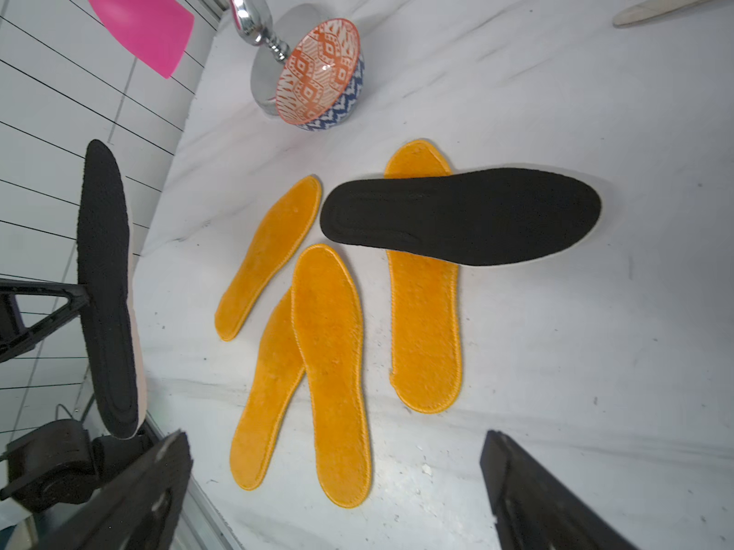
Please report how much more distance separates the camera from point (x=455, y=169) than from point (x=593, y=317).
~73 mm
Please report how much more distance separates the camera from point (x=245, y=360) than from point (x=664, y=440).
~184 mm
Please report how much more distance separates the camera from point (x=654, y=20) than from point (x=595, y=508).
~40 mm
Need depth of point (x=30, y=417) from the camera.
~562 mm
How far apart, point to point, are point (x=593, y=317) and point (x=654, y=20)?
~209 mm
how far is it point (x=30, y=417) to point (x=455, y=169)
~892 mm
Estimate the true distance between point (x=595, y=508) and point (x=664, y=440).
~56 mm
